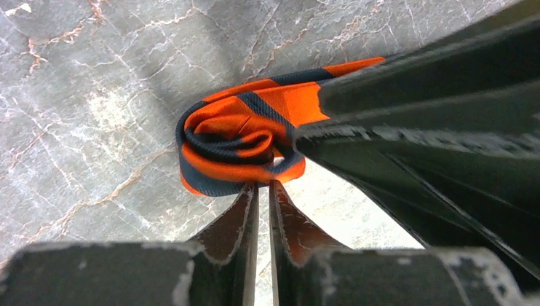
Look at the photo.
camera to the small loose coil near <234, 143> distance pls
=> 13.4cm.
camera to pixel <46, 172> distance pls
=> 14.2cm.
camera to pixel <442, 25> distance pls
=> 17.7cm.
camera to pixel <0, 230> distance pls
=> 14.4cm.
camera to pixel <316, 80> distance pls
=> 15.7cm.
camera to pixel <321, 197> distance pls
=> 19.0cm.
